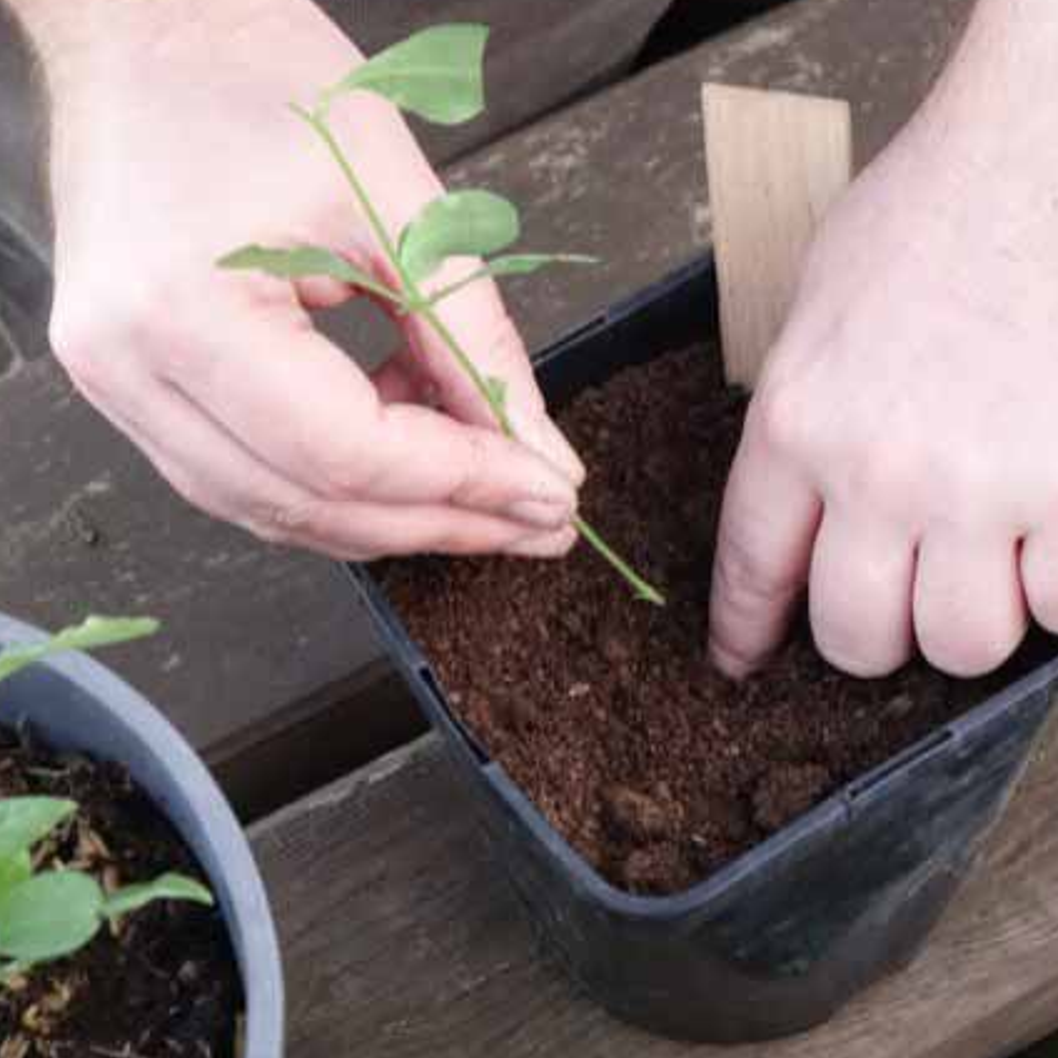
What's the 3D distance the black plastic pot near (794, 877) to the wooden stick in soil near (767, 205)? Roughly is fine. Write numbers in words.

one hundred thirty-eight millimetres

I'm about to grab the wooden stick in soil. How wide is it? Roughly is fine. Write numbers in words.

twenty-three millimetres

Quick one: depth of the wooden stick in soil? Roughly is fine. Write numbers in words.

five hundred ninety-nine millimetres

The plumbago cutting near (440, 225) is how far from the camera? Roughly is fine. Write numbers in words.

five hundred twenty-eight millimetres

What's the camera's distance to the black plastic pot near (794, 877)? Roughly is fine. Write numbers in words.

five hundred fifty-one millimetres

